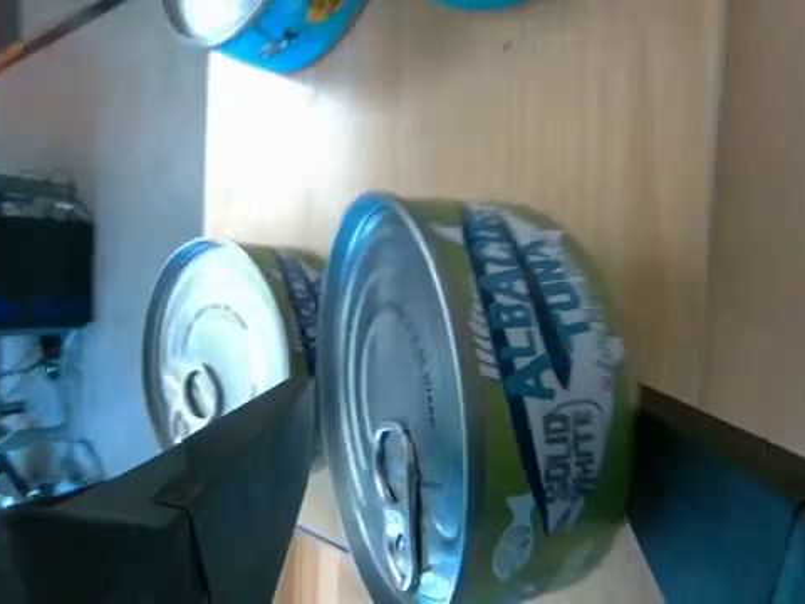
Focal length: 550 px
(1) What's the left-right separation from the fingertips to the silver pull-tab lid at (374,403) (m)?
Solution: Close to 0.018 metres left.
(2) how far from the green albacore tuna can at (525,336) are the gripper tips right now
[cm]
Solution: Approximately 3.2 centimetres.
